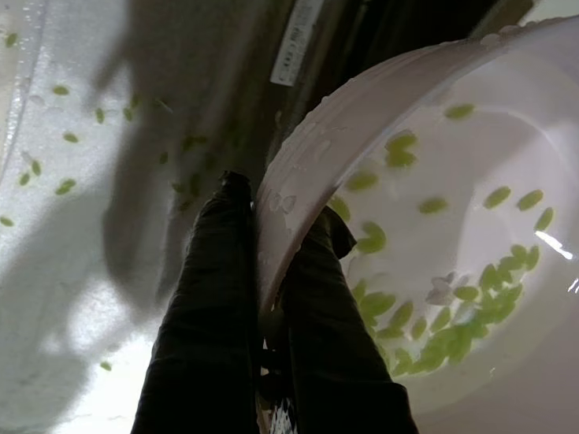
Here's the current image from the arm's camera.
please estimate depth for the surface at (216, 231)
No need to be exact.
=> 12 centimetres
The surface at (172, 238) is it farther from camera than the surface at (565, 398)? Return a boolean.
=> true
From the camera, how far is the surface at (574, 429)? No need to be exact.
=> 17 centimetres
